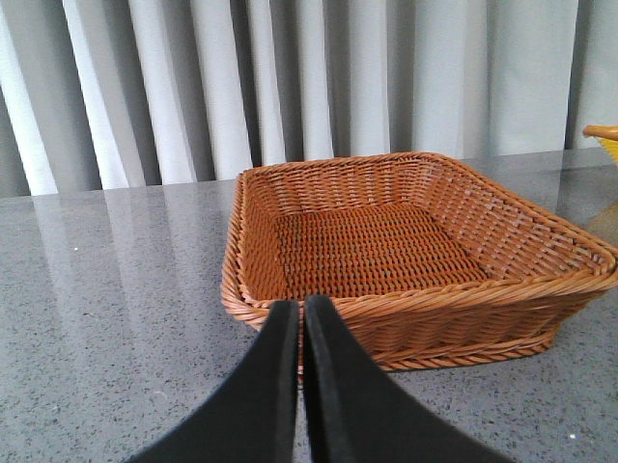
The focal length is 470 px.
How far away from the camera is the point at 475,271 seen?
1.329 ft

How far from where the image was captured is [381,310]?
0.860ft

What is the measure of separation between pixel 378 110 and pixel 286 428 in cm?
72.1

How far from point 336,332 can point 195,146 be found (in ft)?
2.325

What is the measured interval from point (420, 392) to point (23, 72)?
69.5cm

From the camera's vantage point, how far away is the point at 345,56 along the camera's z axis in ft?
2.430

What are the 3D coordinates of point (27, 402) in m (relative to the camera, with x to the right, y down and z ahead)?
(-0.178, 0.121, 0.300)

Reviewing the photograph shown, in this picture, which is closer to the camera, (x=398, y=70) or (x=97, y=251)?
(x=97, y=251)

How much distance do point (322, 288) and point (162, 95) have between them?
0.464m

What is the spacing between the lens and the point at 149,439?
26.5 cm

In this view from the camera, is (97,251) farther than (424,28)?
No

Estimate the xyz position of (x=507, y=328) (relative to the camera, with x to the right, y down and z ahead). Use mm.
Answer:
(122, 73, 293)

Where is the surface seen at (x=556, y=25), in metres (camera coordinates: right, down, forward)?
(0.376, -0.281, 0.726)

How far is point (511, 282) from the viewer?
0.275m

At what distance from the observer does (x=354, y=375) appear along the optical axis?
77mm

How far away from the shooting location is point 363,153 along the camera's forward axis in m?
0.785

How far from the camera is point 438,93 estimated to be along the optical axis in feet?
2.485

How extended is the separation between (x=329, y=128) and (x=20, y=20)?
0.471 metres

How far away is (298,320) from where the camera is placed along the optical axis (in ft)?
0.341

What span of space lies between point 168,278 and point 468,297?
0.289m

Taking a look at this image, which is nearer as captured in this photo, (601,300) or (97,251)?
(601,300)

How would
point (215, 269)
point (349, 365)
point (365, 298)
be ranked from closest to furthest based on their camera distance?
1. point (349, 365)
2. point (365, 298)
3. point (215, 269)

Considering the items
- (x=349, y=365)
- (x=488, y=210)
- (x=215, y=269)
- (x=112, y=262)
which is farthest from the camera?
(x=112, y=262)
